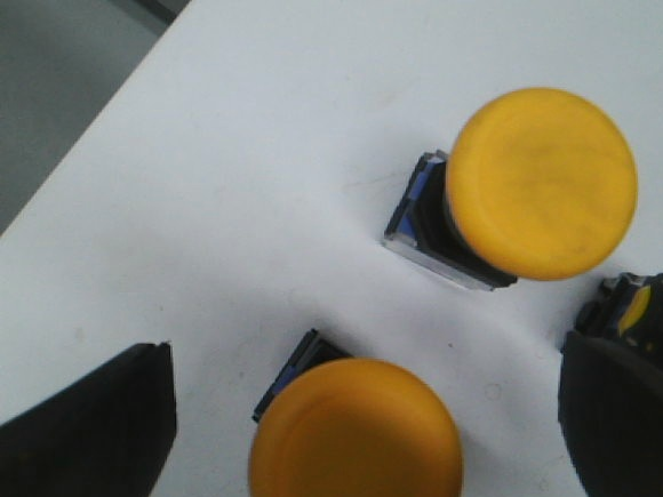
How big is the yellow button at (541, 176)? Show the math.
Actual span ≈ 3.8 cm
Edges: (541, 88), (541, 279)
Span in pixels = 279 - 88 = 191 px
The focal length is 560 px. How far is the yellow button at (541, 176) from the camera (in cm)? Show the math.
Depth = focal length · actual span / span in pixels = 560 · 3.8 / 191 = 11.1 cm
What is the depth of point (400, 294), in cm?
17.9
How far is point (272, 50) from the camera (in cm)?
18.2
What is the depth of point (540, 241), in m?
0.107
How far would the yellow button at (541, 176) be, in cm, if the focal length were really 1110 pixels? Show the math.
Depth = focal length · actual span / span in pixels = 1110 · 3.8 / 191 = 22.1 cm
